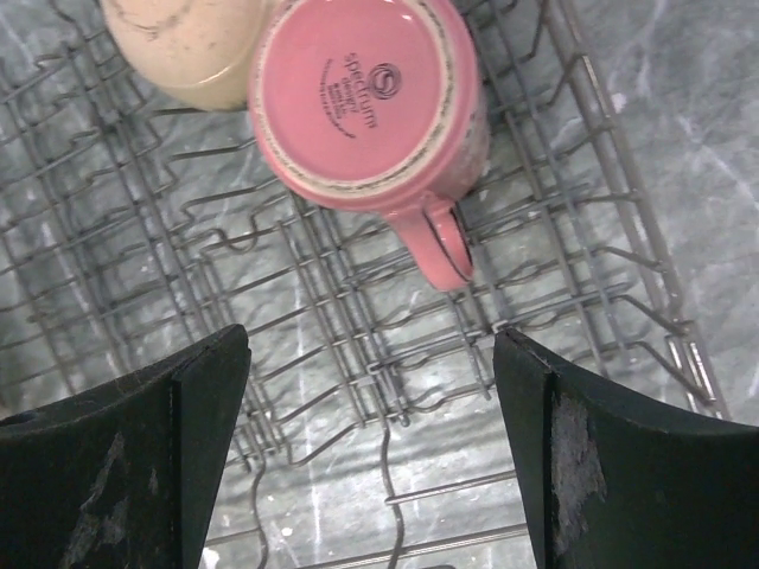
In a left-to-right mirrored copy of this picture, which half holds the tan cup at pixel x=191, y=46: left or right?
Right

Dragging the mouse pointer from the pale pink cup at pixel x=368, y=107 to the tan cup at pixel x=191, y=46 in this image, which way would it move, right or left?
Left

